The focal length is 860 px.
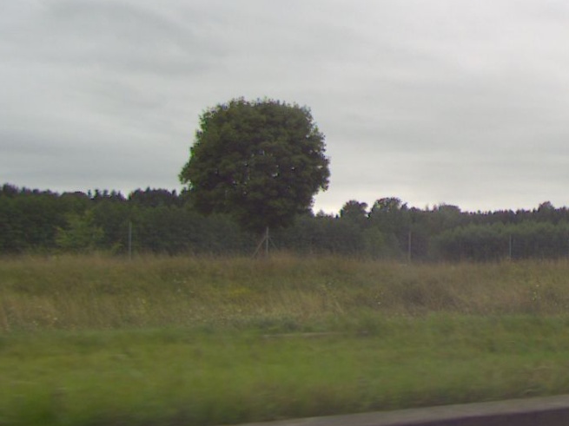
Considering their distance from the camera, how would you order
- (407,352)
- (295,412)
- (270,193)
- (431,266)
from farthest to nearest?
(270,193)
(431,266)
(407,352)
(295,412)

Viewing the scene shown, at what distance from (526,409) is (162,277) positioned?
83.2 ft

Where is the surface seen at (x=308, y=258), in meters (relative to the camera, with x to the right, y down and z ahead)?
(0.89, 1.57, 30.70)

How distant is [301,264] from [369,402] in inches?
1076

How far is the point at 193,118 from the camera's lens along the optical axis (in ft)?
132

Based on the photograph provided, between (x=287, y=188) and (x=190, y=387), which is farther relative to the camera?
(x=287, y=188)

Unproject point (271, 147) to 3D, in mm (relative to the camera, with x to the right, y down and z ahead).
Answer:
(-465, -2683, 37892)

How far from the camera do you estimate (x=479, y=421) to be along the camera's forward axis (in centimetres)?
300

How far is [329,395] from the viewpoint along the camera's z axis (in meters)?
3.00

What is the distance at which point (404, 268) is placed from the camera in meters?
31.3

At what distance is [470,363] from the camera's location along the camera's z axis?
3.93 metres

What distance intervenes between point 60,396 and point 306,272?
26.6 m

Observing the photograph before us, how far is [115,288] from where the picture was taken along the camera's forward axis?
2662cm

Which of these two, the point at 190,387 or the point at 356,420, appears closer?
the point at 356,420

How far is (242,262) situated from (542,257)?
12791 mm

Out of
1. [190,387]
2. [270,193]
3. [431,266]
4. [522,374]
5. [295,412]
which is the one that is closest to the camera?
[295,412]

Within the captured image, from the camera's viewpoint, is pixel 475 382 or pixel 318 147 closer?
pixel 475 382

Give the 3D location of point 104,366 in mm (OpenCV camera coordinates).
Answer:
(-839, 712, 4334)

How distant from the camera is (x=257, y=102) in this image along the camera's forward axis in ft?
130

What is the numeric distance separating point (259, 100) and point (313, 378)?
3858 cm

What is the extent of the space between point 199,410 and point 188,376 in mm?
889

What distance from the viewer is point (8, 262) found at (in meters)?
27.5

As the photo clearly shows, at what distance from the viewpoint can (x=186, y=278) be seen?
28.0 metres
